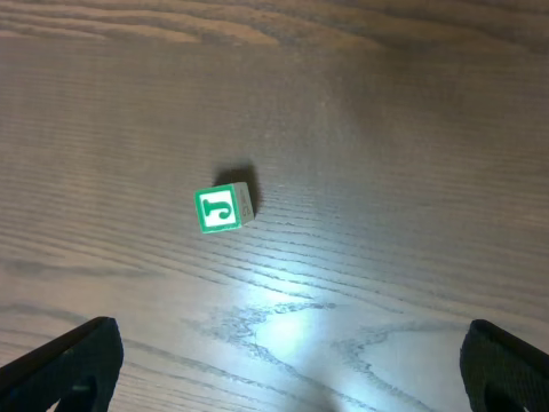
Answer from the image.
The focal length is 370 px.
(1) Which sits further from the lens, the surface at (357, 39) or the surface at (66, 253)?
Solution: The surface at (66, 253), by depth.
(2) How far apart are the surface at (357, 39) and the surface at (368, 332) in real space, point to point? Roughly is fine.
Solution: Just about 21 cm.
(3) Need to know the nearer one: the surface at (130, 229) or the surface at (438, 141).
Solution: It looks like the surface at (438, 141) is nearer.
